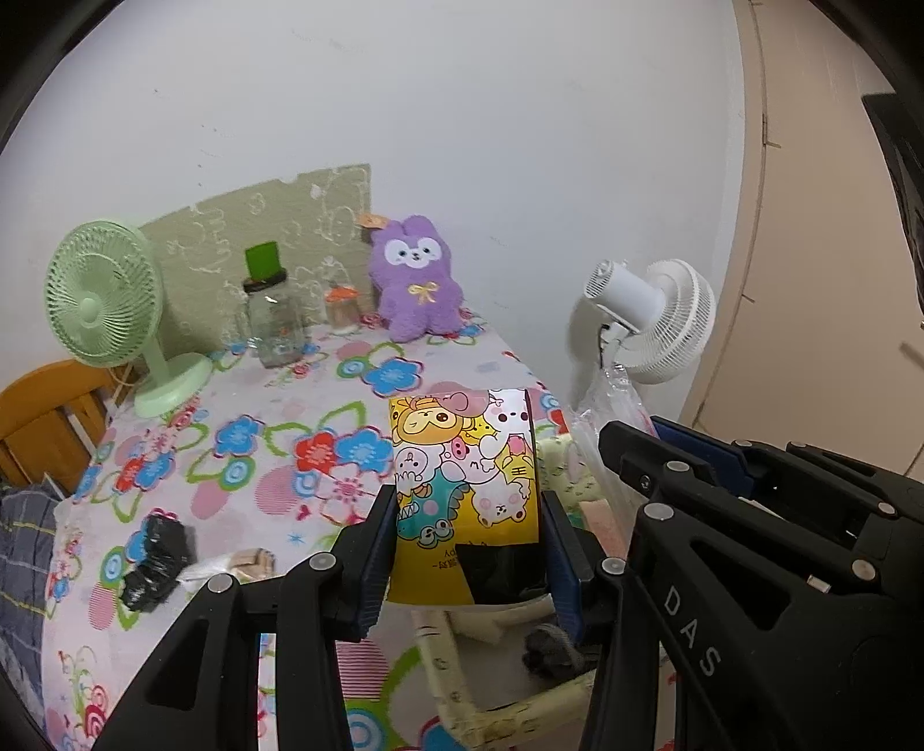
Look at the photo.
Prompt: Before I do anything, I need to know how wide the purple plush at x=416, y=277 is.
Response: 13.1 centimetres

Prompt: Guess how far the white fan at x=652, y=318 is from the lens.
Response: 63.1 centimetres

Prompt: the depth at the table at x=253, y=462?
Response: 33.7 centimetres

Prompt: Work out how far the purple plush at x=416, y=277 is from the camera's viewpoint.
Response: 51.2 centimetres

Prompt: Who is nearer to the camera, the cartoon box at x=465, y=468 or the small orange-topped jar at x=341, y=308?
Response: The cartoon box

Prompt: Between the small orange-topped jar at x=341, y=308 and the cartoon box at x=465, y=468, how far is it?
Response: 50.3 centimetres

